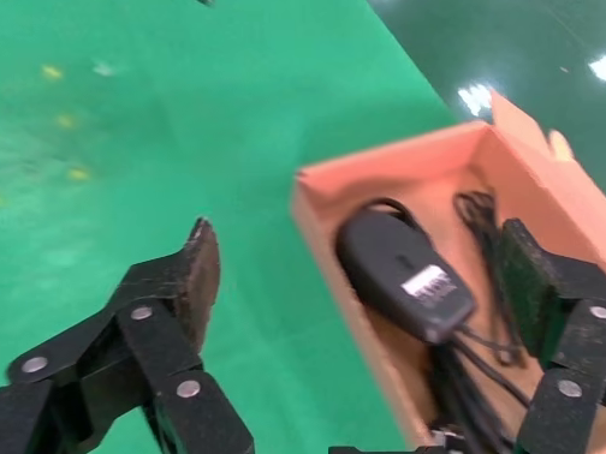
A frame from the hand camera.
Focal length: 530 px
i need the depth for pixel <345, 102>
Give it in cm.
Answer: about 49.7 cm
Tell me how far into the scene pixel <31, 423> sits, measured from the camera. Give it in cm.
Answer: about 8.3 cm
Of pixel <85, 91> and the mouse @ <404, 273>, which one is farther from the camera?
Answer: pixel <85, 91>
